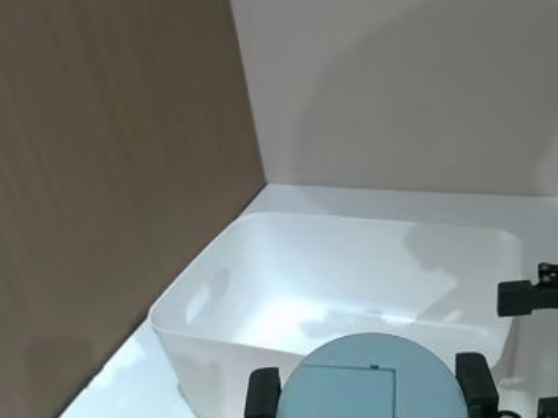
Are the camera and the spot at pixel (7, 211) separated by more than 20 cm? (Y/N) Y.
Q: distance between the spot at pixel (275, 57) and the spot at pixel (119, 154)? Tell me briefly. Around 29.3 cm, point to point.
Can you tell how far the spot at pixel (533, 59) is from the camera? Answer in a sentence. I'd say 73.5 cm.
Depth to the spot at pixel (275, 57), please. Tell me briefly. About 87.5 cm.
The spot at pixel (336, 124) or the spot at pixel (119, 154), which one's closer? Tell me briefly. The spot at pixel (119, 154).
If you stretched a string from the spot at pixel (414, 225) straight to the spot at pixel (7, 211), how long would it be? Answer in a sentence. They're about 36.8 cm apart.
